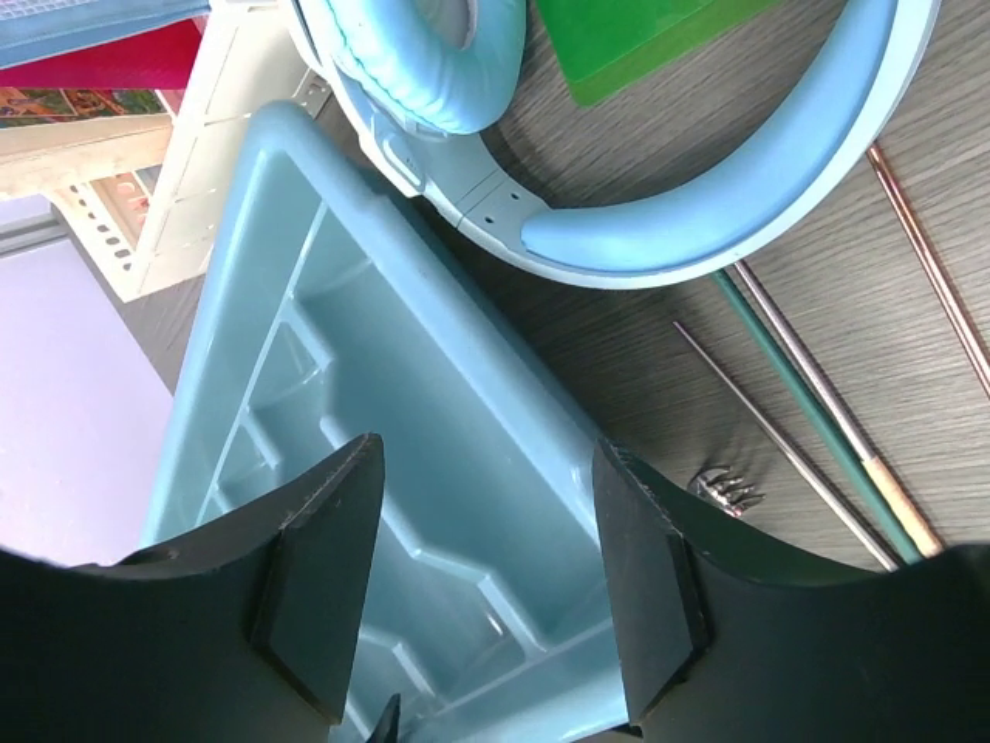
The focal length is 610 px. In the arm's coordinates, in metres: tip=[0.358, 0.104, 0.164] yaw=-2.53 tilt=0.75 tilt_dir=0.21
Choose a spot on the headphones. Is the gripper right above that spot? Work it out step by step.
Headphones: pixel (421, 73)
Spot straight below the gripper: (729, 261)
Error right in the picture ≈ -0.087 m
Error up in the picture ≈ 0.067 m
Picture right, in the arm's axes = (cos(yaw), sin(yaw)) = (cos(-2.53), sin(-2.53)) = (-0.819, -0.574)
Picture up, in the arm's axes = (-sin(yaw), cos(yaw)) = (0.574, -0.819)
Move = error right × picture right + error up × picture up = -0.087 × (-0.819, -0.574) + 0.067 × (0.574, -0.819) = (0.110, -0.005) m
Goal = tip + move = (0.358, 0.104) + (0.110, -0.005) = (0.468, 0.099) m
Distance to move = √(0.110² + (-0.005)²) = 0.110 m
Lined up (within 0.02 m)? 0.110 ≥ 0.02, so no
